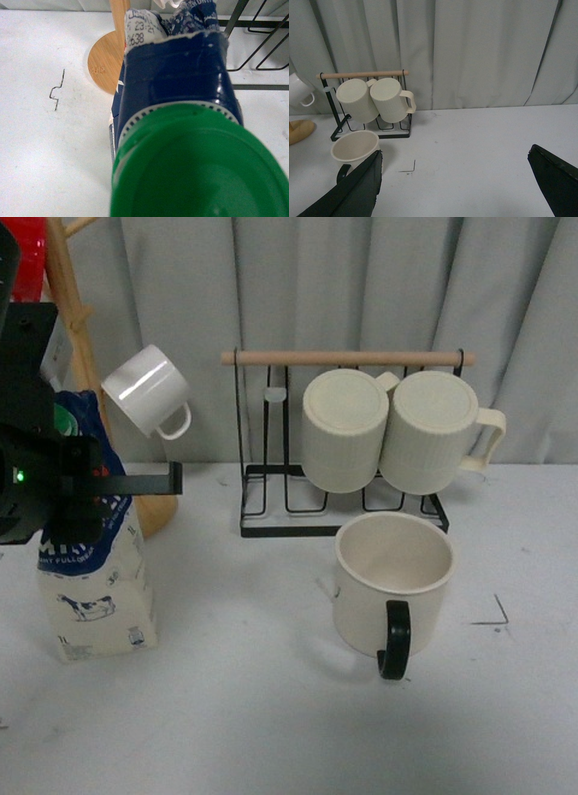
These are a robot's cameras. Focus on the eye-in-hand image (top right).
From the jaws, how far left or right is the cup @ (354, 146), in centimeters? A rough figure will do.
19 centimeters to the left
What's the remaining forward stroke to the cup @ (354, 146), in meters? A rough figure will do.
0.24 meters
